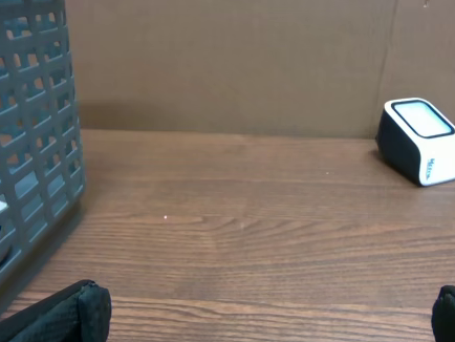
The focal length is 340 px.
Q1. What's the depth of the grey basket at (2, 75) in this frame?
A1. 252 mm

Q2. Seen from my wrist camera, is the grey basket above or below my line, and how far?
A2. 32 mm up

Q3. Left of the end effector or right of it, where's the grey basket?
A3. left

